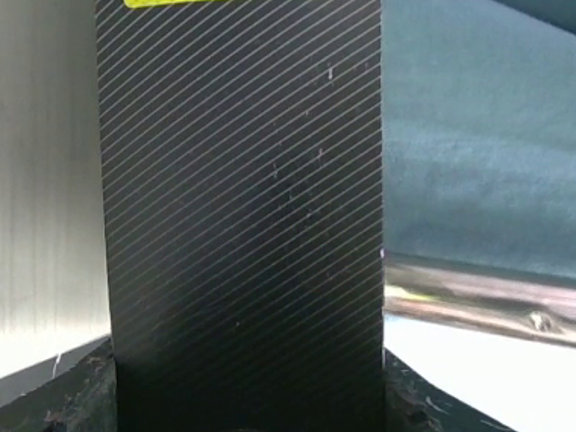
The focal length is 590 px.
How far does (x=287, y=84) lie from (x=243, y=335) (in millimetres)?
46

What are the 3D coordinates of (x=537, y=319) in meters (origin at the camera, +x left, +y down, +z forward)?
(-0.085, 0.035, 0.202)

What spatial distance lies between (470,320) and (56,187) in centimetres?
14.6

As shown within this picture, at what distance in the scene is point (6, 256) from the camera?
0.152m

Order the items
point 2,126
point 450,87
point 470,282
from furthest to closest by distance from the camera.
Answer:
point 450,87, point 470,282, point 2,126

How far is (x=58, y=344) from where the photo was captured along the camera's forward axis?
0.570 ft

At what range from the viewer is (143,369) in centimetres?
11.0

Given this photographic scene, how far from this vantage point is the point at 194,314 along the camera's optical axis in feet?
0.358

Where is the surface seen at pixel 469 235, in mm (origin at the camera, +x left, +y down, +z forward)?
(-75, 9, 248)

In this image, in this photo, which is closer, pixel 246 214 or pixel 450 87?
pixel 246 214

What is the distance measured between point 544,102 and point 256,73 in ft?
0.551

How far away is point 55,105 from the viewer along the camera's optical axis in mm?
164

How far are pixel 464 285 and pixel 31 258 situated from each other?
14.4cm

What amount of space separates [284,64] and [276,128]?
0.011m

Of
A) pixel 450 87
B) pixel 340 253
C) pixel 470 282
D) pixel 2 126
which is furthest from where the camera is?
pixel 450 87

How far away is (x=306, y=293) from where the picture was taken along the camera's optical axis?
0.355 feet

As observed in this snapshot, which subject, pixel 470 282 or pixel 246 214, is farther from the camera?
pixel 470 282

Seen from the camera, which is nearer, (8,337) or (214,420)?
(214,420)

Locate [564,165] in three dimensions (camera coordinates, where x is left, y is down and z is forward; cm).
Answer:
(-10.7, -1.9, 23.6)

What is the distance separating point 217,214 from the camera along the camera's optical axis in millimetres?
109

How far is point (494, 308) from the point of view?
0.681 ft

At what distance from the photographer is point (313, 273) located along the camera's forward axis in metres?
0.108
